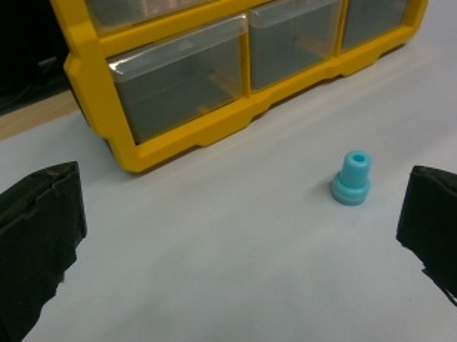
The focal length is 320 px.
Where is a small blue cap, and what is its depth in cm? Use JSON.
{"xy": [351, 182], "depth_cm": 23.0}
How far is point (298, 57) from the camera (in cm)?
32.0
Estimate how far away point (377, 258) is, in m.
0.209
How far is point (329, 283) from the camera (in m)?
0.201
